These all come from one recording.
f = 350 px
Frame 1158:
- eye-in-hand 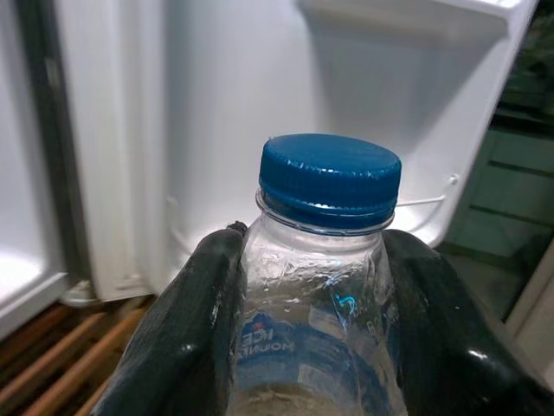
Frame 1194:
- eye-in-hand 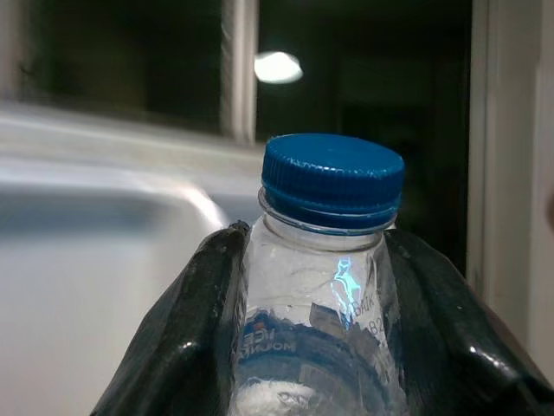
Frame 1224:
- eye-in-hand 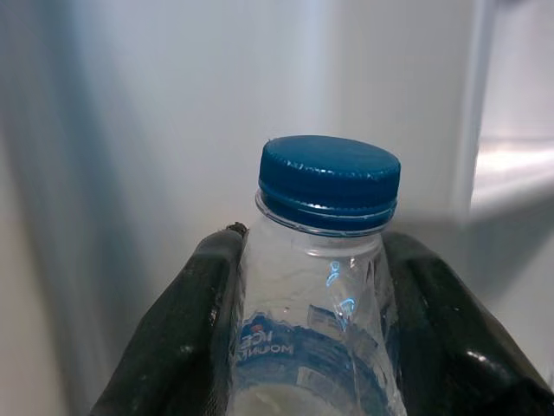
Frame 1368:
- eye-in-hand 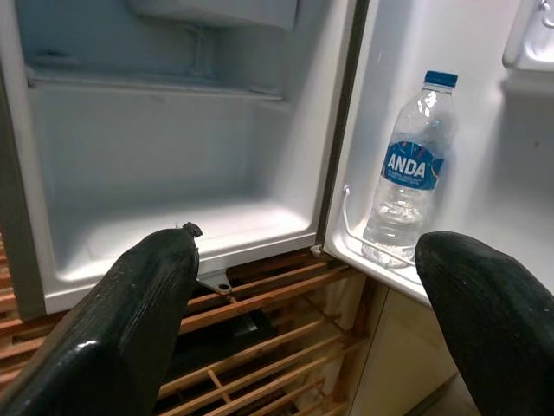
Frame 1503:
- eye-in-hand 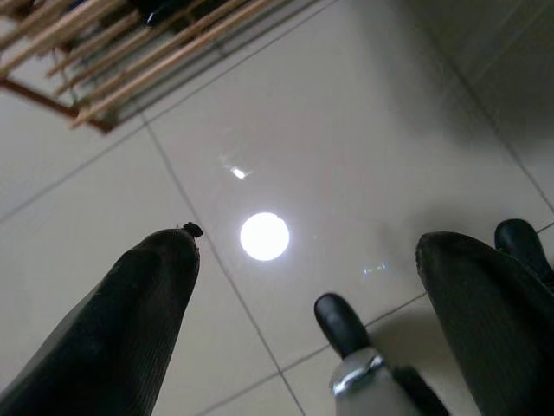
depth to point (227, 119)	0.72 m
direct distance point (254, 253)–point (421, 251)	0.60 m
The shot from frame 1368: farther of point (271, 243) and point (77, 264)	point (271, 243)
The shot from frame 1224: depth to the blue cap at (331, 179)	0.07 m
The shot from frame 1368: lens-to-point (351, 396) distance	0.79 m
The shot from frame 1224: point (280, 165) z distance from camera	0.07 m
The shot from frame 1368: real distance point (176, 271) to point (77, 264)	0.37 m
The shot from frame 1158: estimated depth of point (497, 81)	0.34 m
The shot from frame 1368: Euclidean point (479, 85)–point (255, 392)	0.50 m
